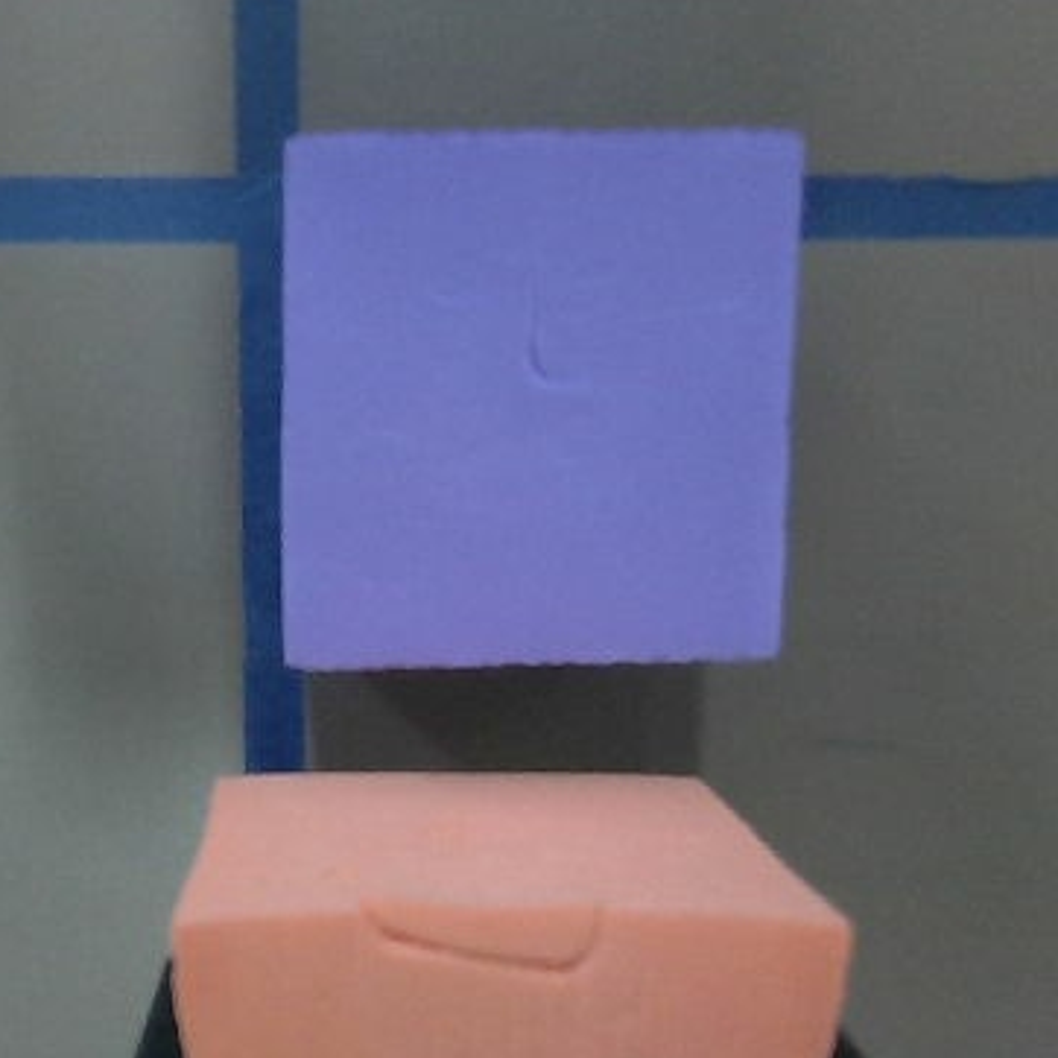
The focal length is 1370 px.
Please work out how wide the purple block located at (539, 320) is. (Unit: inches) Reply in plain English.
The purple block located at (539, 320) has a width of 2.2 inches.
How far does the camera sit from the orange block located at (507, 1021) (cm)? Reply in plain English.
The orange block located at (507, 1021) has a depth from the camera of 12.3 centimeters.
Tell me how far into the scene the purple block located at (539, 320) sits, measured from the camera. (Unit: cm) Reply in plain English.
The camera is separated from the purple block located at (539, 320) by 15.2 centimeters.
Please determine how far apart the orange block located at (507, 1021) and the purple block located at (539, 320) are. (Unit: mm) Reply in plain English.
The distance of the orange block located at (507, 1021) from the purple block located at (539, 320) is about 77 millimeters.
